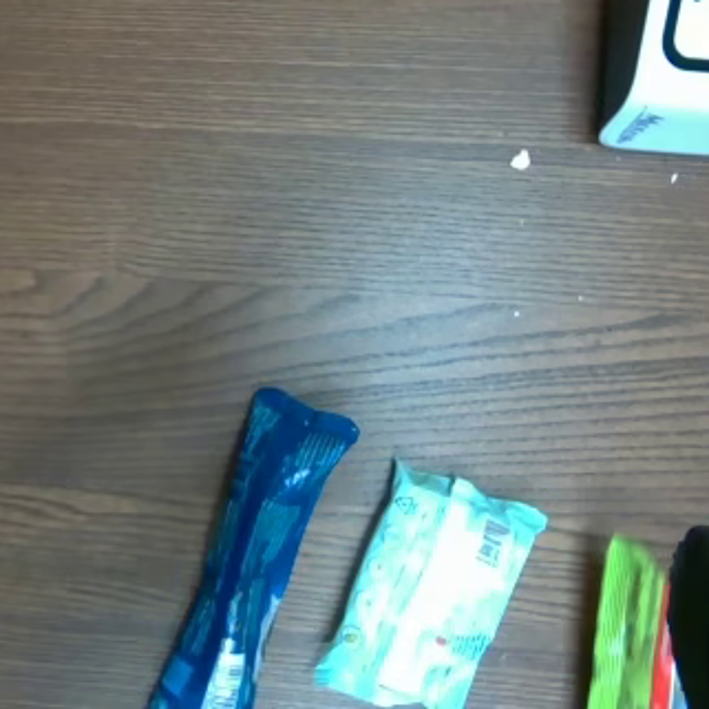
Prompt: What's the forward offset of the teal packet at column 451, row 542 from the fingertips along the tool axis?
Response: about 8.3 in

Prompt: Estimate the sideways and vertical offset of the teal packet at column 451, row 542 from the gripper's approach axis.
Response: right 3.5 in; down 7.8 in

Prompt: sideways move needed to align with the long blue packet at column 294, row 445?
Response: right 0.3 in

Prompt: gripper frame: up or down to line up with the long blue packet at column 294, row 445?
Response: down

